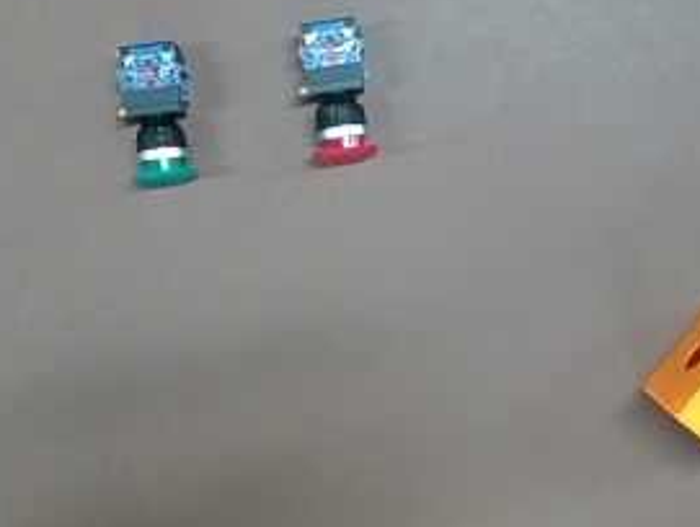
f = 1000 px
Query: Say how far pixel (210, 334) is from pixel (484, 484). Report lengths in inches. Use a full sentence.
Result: A straight line from pixel (210, 334) to pixel (484, 484) would be 7.7 inches long.
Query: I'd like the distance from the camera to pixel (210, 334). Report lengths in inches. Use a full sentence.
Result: The camera depth at pixel (210, 334) is 24.3 inches.
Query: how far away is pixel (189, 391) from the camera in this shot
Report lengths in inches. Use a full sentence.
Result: The camera is separated from pixel (189, 391) by 24.4 inches.
